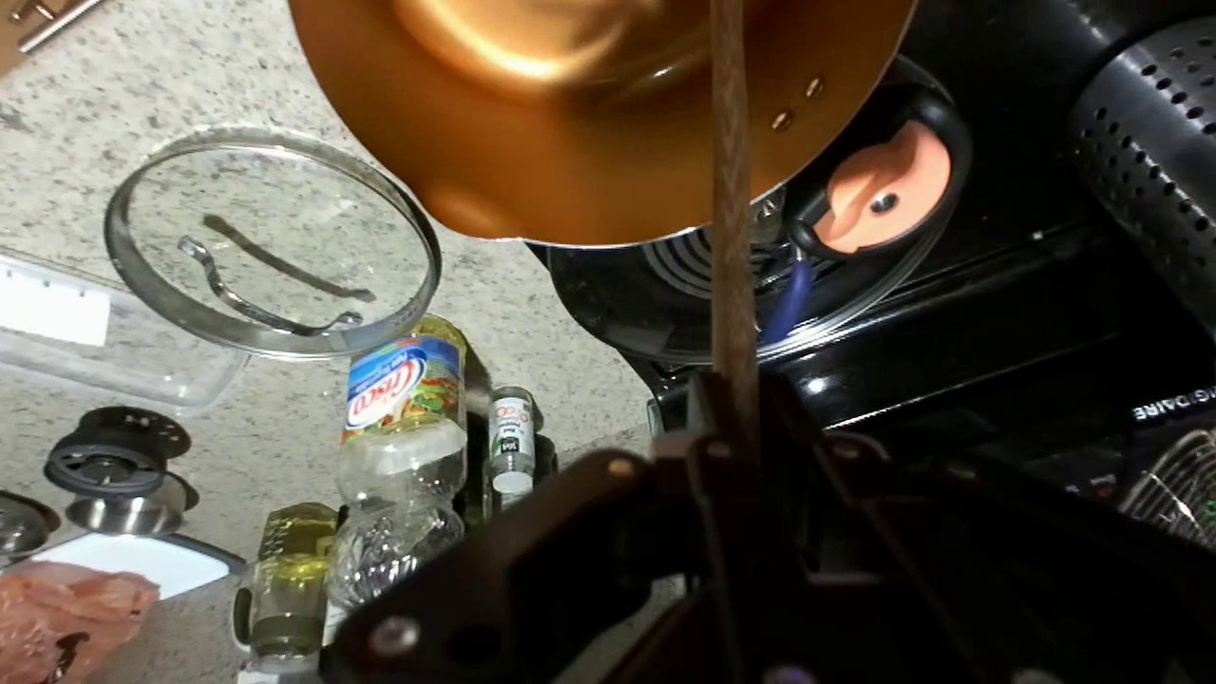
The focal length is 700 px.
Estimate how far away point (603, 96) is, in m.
0.403
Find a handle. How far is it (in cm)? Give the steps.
Location: (905, 134)
Endpoints: (837, 139), (925, 223)
Apparent size = sqrt((925 - 837)**2 + (223 - 139)**2) = 122 px
True size ~ 5.4 cm
Distance = focal length * true size / apparent size = 700 * 5.4 / 122 = 31.0 cm
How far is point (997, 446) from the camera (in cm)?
52.3
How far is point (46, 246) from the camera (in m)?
0.519
